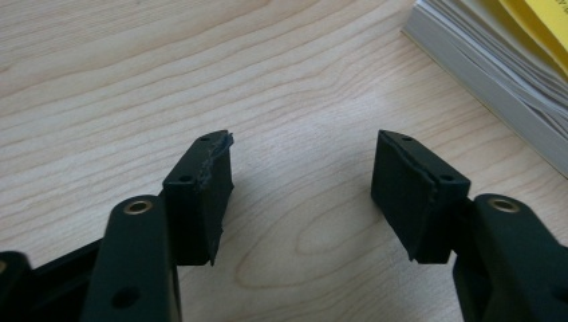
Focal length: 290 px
Operator: How far into the scene is the spot at pixel [176, 227], counting from the camera?
Robot: 7 centimetres
Operator: the depth at the spot at pixel [213, 267]?
Robot: 10 centimetres
Operator: What margin of depth does the spot at pixel [314, 61] have over the spot at pixel [210, 152]?
Robot: 6 centimetres
Operator: Work out how far the spot at pixel [355, 200] is from the camera's viewpoint.
Robot: 11 centimetres
Operator: Now determine: the spot at pixel [158, 85] or the spot at pixel [231, 230], which is farther from the camera?
Robot: the spot at pixel [158, 85]
Operator: Give an estimate of the distance between the spot at pixel [210, 152] and the spot at pixel [176, 227].
Robot: 2 centimetres
